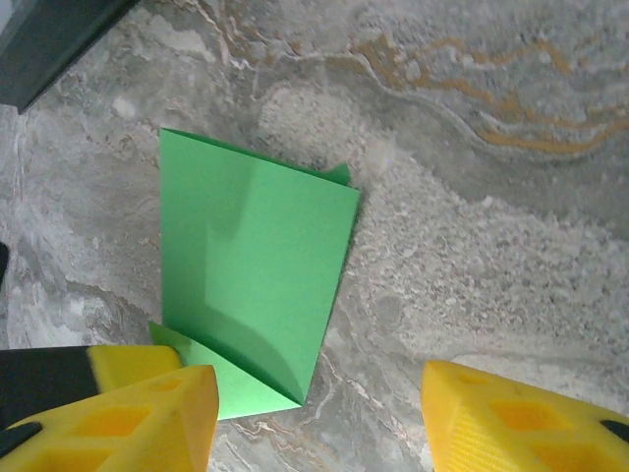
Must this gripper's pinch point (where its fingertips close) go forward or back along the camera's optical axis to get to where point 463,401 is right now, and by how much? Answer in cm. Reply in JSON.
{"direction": "back", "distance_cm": 2.4}

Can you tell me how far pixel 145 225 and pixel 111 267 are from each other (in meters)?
0.068

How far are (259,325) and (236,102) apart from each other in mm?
104

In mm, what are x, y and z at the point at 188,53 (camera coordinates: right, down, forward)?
(-67, -97, 201)

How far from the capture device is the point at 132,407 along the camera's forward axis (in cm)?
7.0

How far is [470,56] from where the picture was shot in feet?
0.366

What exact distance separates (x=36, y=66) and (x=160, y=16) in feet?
0.550

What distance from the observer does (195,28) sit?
19.5 cm

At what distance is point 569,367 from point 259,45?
0.164 metres

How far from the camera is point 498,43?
10.6 cm

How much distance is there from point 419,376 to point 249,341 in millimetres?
81

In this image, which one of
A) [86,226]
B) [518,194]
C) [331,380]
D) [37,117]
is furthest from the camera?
[37,117]

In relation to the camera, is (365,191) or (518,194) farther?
(365,191)

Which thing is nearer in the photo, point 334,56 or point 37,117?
point 334,56

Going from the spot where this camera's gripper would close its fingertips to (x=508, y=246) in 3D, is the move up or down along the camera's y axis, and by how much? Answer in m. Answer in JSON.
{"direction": "up", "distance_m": 0.033}

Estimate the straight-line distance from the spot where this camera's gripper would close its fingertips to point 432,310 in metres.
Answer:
0.050

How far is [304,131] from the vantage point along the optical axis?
0.155 metres

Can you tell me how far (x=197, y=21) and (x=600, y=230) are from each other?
0.198 meters

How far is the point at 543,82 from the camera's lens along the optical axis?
0.100 m

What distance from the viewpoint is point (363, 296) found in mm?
143

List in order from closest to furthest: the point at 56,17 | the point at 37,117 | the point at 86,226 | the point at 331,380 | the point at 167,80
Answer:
the point at 331,380 < the point at 167,80 < the point at 56,17 < the point at 86,226 < the point at 37,117

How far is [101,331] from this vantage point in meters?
0.311

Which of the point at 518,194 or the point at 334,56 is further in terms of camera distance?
the point at 334,56

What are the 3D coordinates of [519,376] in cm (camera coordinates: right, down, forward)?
(5.9, 4.0, 11.0)

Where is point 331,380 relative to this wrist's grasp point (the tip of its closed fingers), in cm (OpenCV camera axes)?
(0.5, 2.3, 6.3)

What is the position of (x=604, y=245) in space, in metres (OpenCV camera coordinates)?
(0.072, 0.002, 0.095)

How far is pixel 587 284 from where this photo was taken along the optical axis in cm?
9.8
